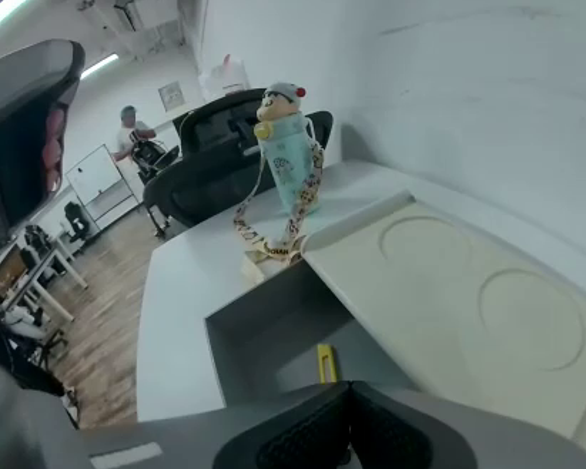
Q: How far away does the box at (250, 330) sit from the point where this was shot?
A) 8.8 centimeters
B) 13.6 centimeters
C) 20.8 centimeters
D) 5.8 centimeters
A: C
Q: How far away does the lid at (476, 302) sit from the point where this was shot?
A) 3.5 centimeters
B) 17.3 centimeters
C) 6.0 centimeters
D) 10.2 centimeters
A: D
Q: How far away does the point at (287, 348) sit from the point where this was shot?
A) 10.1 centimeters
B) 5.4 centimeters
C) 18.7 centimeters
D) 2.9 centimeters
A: C
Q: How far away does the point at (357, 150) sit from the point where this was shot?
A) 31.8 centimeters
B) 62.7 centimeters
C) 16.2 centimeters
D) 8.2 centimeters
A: B
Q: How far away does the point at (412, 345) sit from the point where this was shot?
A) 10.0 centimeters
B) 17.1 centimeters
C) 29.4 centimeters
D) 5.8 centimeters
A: A
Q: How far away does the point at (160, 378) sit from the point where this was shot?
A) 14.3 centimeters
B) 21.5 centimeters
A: B
